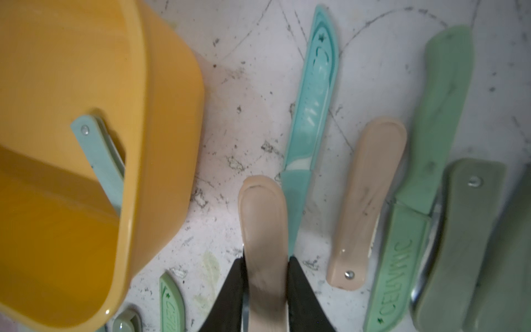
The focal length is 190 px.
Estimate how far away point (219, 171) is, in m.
0.131
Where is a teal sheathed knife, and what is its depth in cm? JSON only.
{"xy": [313, 100], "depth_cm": 10.8}
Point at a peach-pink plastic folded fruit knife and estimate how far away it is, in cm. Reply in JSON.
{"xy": [262, 215], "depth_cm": 8.7}
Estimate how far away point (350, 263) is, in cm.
11.3
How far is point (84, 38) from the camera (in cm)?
13.7
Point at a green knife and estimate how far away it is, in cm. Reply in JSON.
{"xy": [436, 129], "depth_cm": 9.5}
